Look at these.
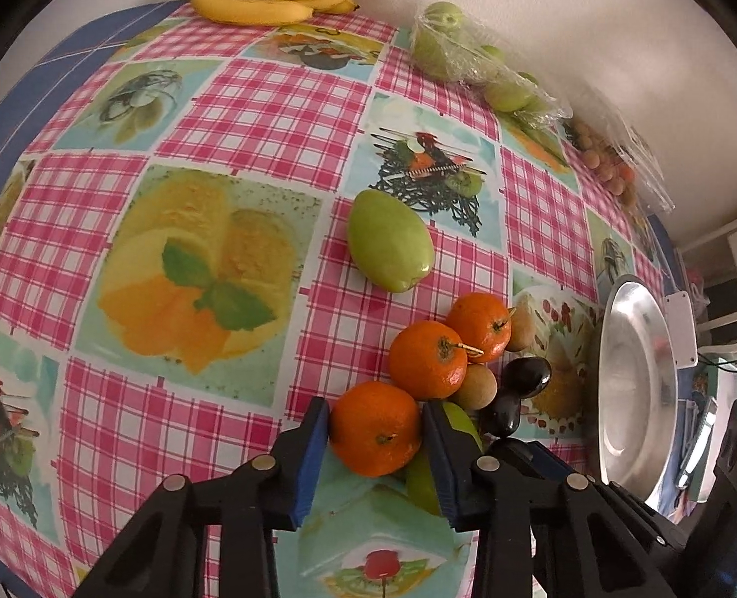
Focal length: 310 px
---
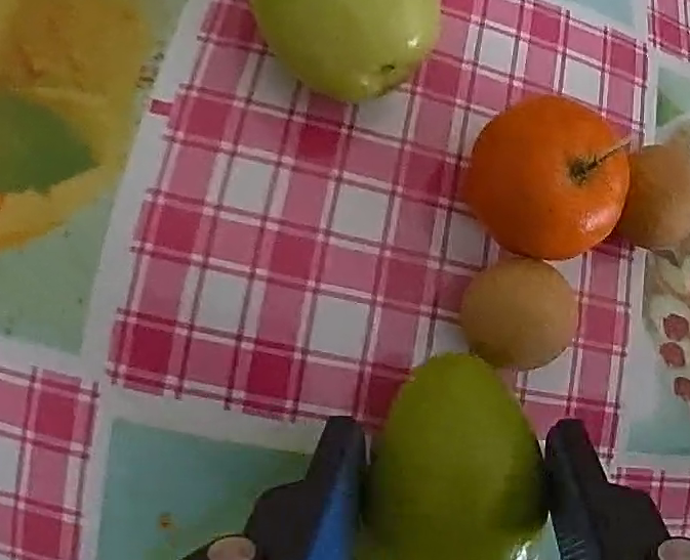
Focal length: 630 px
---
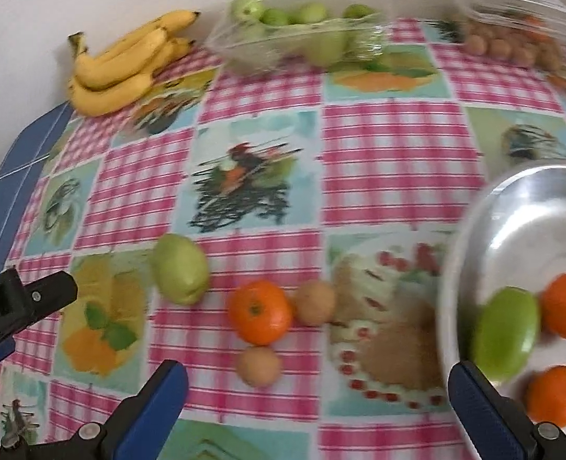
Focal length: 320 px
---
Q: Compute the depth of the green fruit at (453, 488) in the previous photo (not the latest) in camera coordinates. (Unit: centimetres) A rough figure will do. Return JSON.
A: {"answer_cm": 11}
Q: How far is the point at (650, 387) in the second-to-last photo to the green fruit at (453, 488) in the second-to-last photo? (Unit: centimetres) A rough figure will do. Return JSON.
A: {"answer_cm": 8}
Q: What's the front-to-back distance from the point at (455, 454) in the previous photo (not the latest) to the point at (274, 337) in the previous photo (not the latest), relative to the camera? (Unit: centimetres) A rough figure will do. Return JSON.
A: {"answer_cm": 3}
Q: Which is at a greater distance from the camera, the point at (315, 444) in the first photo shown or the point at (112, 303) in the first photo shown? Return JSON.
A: {"answer": "point at (112, 303) in the first photo shown"}
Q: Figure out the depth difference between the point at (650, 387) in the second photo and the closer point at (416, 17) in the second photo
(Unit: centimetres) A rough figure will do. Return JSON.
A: {"answer_cm": 3}
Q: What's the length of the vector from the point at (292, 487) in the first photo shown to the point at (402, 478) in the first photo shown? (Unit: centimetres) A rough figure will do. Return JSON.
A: {"answer_cm": 9}
